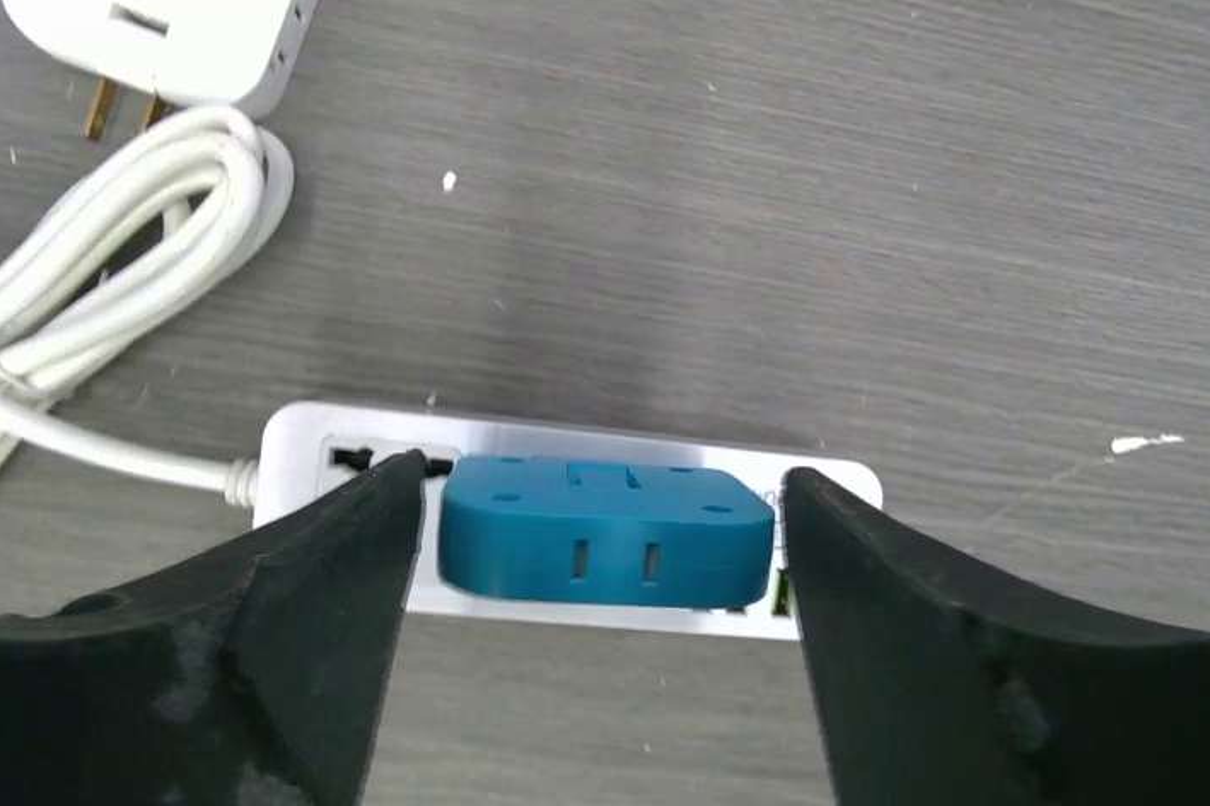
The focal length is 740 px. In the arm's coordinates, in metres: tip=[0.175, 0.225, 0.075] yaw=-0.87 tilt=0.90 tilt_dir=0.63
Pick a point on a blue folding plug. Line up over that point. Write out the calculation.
Blue folding plug: pixel (564, 531)
Going straight down, the gripper lands at: (600, 482)
Offset right in the picture ≈ -0.007 m
Offset up in the picture ≈ -0.006 m
Picture right, in the arm's axes = (cos(yaw), sin(yaw)) = (cos(-0.87), sin(-0.87)) = (0.645, -0.764)
Picture up, in the arm's axes = (-sin(yaw), cos(yaw)) = (0.764, 0.645)
Move = offset right × picture right + offset up × picture up = -0.007 × (0.645, -0.764) + (-0.006) × (0.764, 0.645) = (-0.009, 0.001) m
Goal = tip + move = (0.175, 0.225) + (-0.009, 0.001) = (0.166, 0.226) m
Distance to move = √((-0.009)² + 0.001²) = 0.009 m
Lined up already (within 0.02 m)? 0.009 < 0.02, so yes
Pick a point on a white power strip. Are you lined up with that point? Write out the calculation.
White power strip: pixel (316, 429)
Going straight down, the gripper lands at: (600, 482)
Offset right in the picture ≈ -0.065 m
Offset up in the picture ≈ 0.009 m
Picture right, in the arm's axes = (cos(yaw), sin(yaw)) = (cos(-0.87), sin(-0.87)) = (0.645, -0.764)
Picture up, in the arm's axes = (-sin(yaw), cos(yaw)) = (0.764, 0.645)
Move = offset right × picture right + offset up × picture up = -0.065 × (0.645, -0.764) + 0.009 × (0.764, 0.645) = (-0.035, 0.055) m
Goal = tip + move = (0.175, 0.225) + (-0.035, 0.055) = (0.140, 0.280) m
Distance to move = √((-0.035)² + 0.055²) = 0.065 m
Lined up (within 0.02 m)? 0.065 ≥ 0.02, so no
